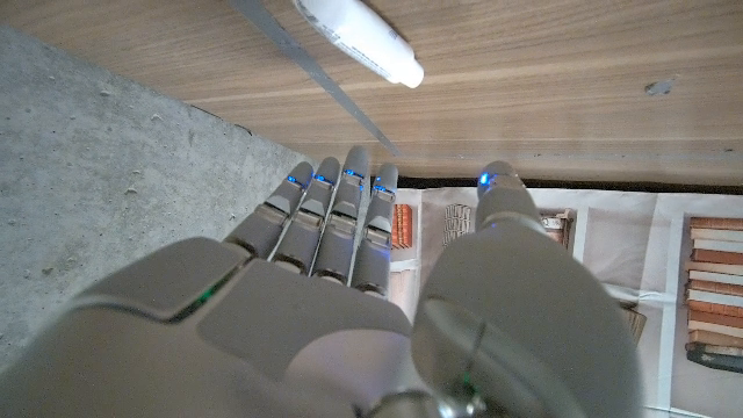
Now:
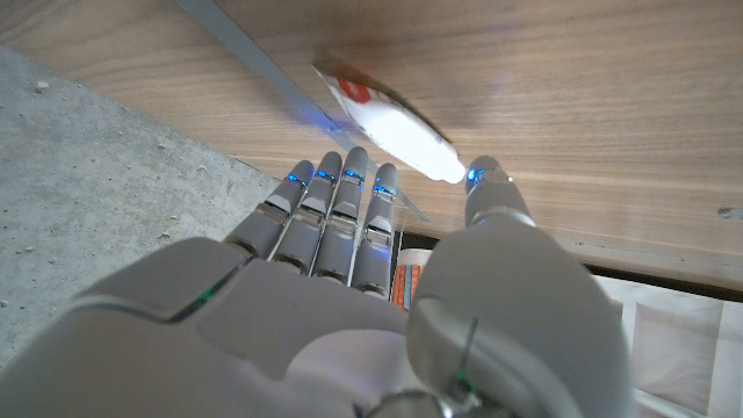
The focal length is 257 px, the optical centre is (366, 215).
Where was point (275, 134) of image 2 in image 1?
[229, 60]
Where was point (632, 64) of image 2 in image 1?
out of view
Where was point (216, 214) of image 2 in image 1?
[182, 166]
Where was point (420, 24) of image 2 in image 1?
out of view
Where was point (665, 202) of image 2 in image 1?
[603, 86]
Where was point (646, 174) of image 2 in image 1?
[584, 53]
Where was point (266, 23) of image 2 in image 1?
out of view
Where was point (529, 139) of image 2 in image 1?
[479, 25]
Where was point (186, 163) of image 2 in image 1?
[137, 111]
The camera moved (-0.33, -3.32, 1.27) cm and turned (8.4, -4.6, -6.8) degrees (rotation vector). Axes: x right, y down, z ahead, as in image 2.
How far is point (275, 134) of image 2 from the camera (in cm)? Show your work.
Same point in image 1: (229, 60)
Lens distortion: small, but non-square pixels can throw off triangulation
Depth ≈ 23.8 cm
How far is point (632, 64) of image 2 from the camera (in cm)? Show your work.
Same point in image 1: out of view, so can't triangulate
Depth ≈ 9.2 cm
